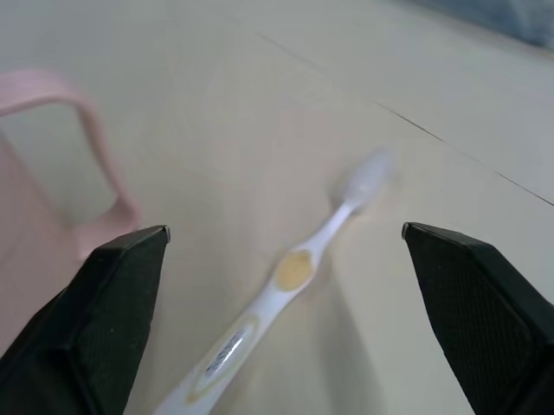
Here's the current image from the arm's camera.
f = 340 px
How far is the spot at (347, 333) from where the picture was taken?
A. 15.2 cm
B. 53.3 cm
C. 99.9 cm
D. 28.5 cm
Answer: A
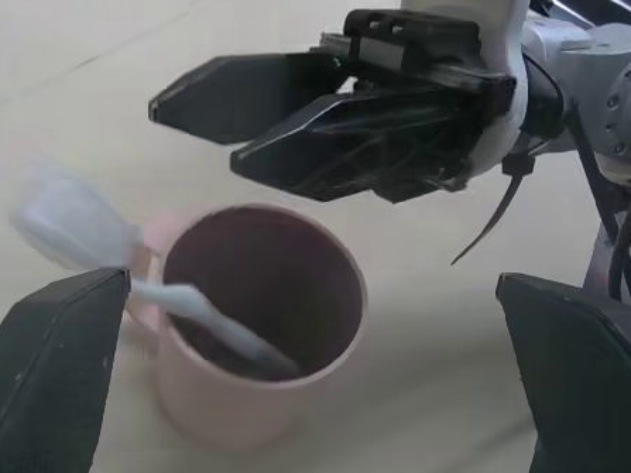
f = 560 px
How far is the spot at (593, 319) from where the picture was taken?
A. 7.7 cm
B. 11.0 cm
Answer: A
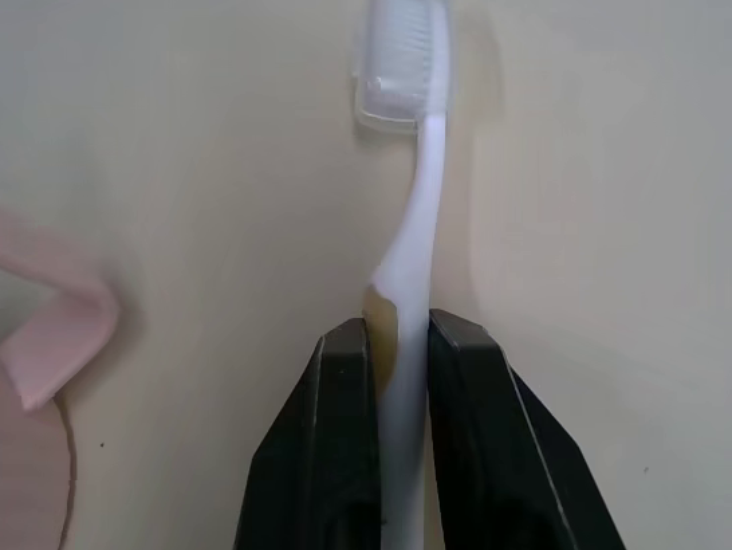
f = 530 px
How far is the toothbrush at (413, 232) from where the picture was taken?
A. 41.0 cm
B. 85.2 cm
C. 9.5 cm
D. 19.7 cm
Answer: C
